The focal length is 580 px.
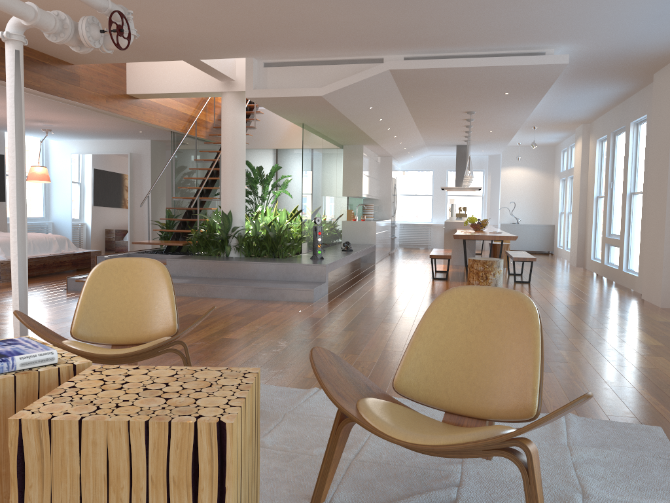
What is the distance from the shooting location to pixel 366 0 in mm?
4657

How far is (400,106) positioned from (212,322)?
4499 mm

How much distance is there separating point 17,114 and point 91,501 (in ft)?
11.0

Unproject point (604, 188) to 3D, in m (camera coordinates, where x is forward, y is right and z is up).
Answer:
(10.13, 4.70, 1.10)

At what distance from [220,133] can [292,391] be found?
8.72 metres

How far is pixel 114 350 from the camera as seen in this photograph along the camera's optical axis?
2.72m

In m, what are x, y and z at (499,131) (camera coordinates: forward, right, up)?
(10.87, 3.08, 2.24)

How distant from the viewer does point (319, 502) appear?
201 centimetres

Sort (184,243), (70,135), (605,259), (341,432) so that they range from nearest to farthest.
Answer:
(341,432), (184,243), (605,259), (70,135)

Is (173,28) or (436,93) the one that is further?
(436,93)

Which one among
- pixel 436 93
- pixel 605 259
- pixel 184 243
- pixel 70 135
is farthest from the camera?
pixel 70 135

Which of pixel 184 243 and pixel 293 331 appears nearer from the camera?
pixel 293 331

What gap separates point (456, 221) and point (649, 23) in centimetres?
695

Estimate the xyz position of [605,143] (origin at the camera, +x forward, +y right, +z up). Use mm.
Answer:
(10137, 4727, 1892)

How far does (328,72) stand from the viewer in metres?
6.44

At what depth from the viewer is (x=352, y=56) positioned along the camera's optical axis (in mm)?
6364

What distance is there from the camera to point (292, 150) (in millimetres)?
12101

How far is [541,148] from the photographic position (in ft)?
48.4

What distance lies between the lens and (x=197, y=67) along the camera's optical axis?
6954mm

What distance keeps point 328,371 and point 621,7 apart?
14.1 feet

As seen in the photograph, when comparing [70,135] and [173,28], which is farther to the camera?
[70,135]

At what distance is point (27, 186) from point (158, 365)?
939 centimetres

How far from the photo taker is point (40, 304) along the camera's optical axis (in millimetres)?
6009
